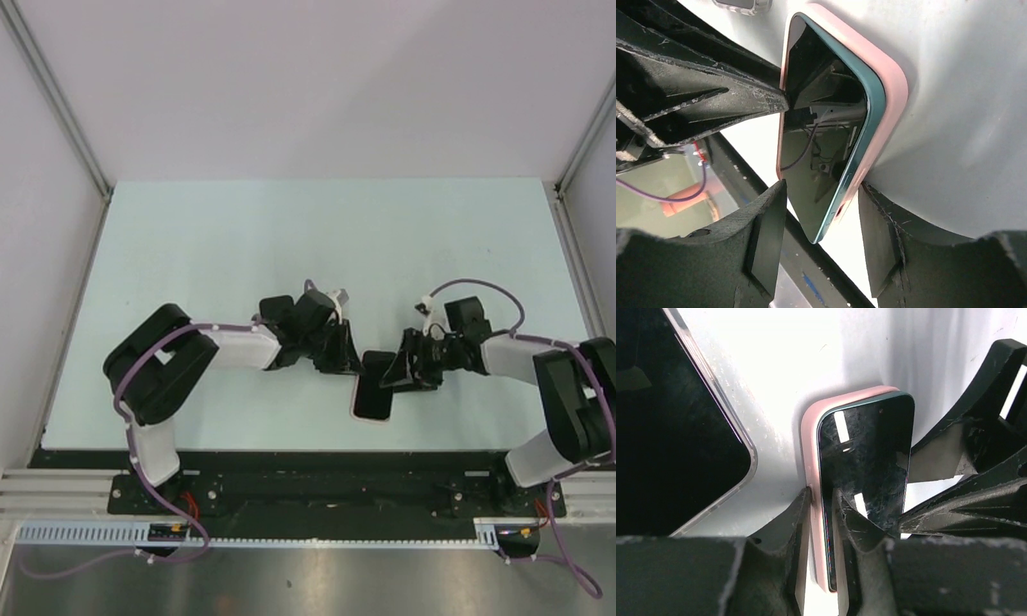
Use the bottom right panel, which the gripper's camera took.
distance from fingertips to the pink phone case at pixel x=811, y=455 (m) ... 0.03
